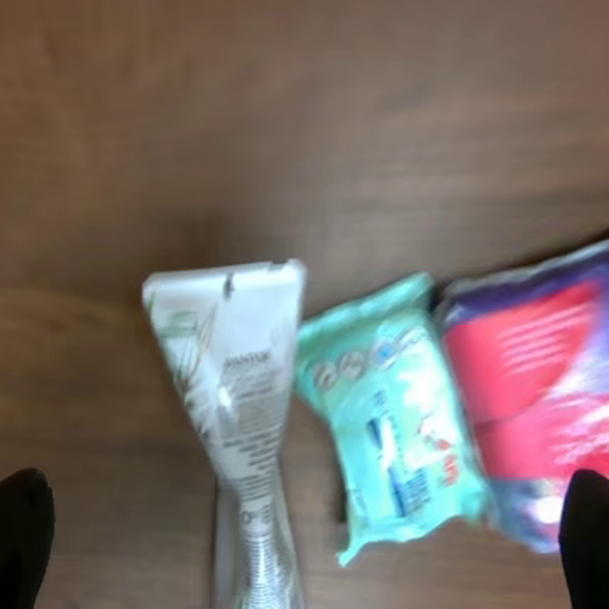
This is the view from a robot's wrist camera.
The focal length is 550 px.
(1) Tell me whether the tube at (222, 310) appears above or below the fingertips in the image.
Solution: above
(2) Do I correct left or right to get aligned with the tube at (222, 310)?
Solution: left
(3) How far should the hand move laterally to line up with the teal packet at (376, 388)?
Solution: right 0.037 metres
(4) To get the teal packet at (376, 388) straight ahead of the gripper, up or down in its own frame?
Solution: down
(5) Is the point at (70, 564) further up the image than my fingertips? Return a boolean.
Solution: false
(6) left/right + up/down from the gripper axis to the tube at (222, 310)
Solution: left 0.030 metres, down 0.027 metres
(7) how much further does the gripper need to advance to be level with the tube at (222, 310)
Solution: 0.127 metres
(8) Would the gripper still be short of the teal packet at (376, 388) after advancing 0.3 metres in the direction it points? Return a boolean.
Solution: false
